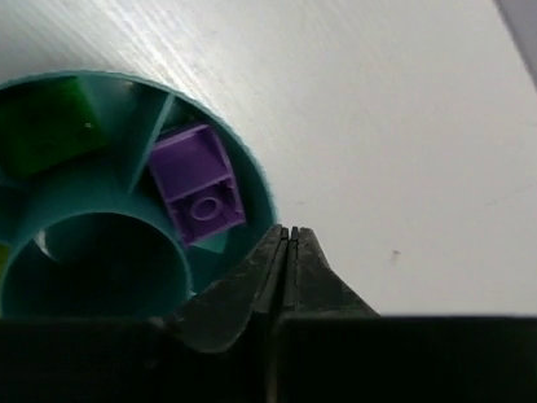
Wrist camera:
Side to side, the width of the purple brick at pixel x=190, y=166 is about 1.2 in.
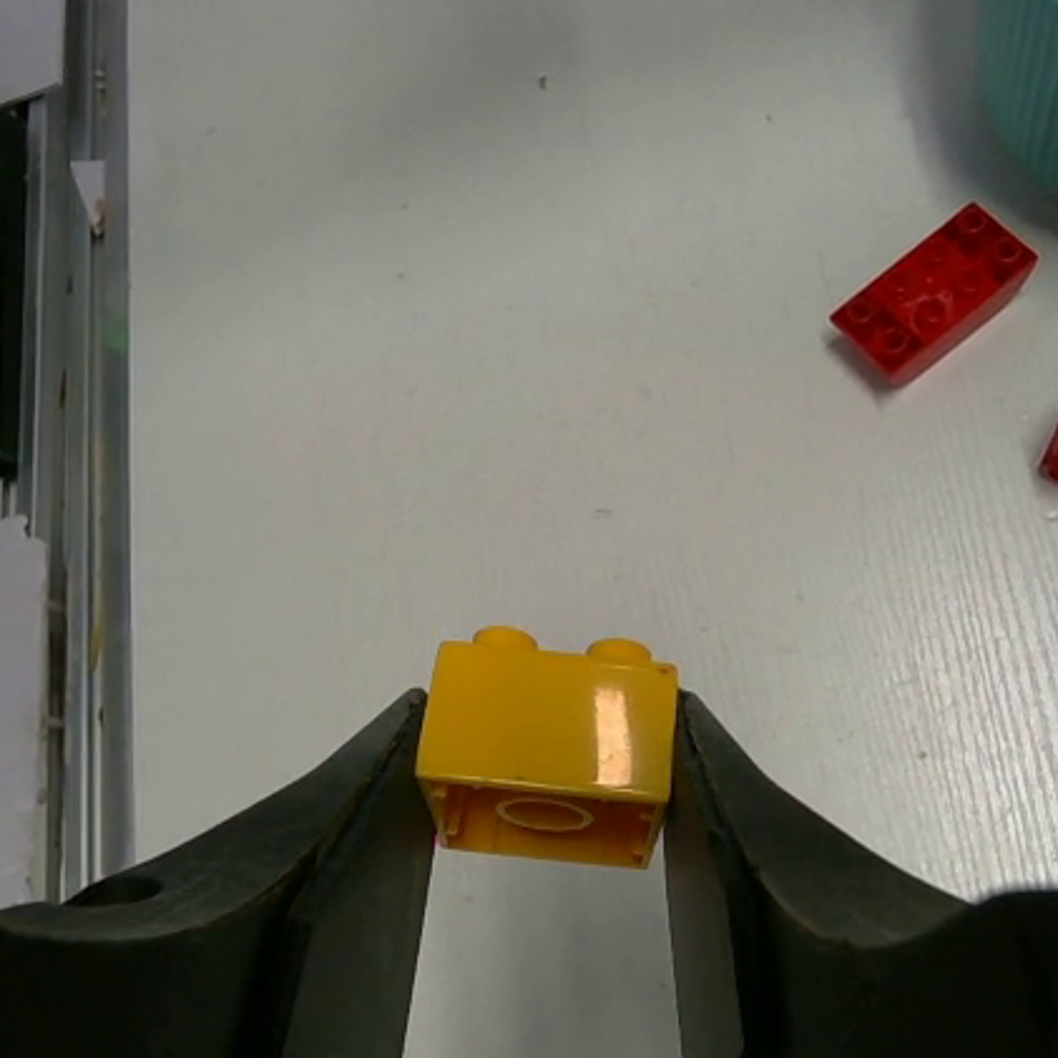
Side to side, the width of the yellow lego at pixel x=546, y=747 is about 1.2 in.
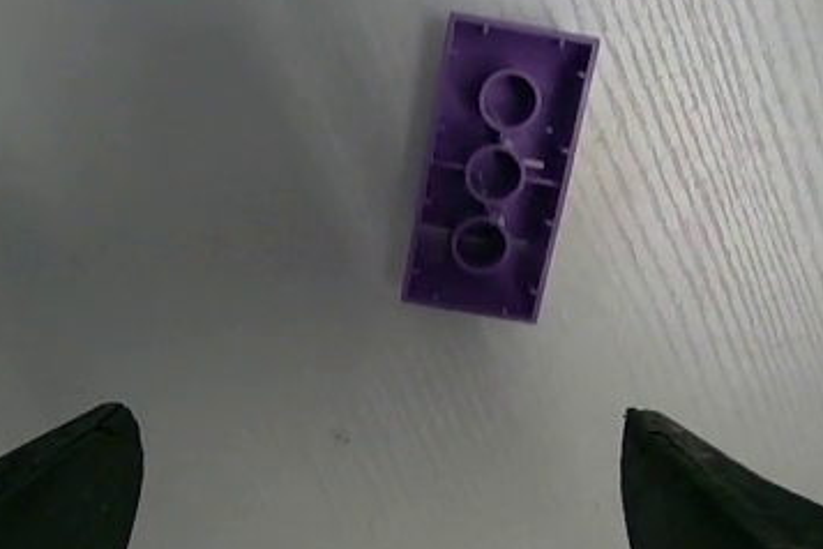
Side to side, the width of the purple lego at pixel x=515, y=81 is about 1.2 in.
